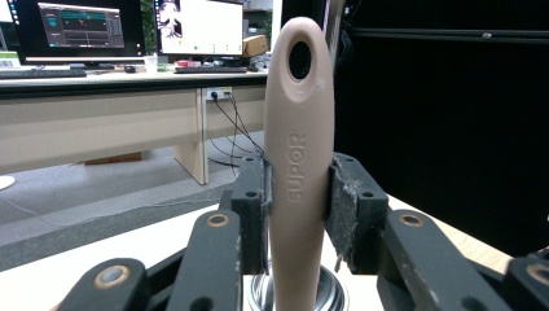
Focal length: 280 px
In three-dimensional space, how far apart are the spot at (527, 55) and the spot at (337, 21) in feet?
Answer: The distance from the spot at (527, 55) to the spot at (337, 21) is 3.0 feet.
If I drew a straight line from the spot at (473, 122) to the spot at (200, 49), how long would it be in feet?
Answer: Measured point to point, the spot at (473, 122) and the spot at (200, 49) are 5.5 feet apart.
quick check: the spot at (200, 49) or the spot at (337, 21) closer to cam?
Answer: Between the spot at (200, 49) and the spot at (337, 21), the one that comes first in depth is the spot at (337, 21).
Determine whether the spot at (14, 192) is located at a distance greater than 3 feet from the camera.
Answer: Yes
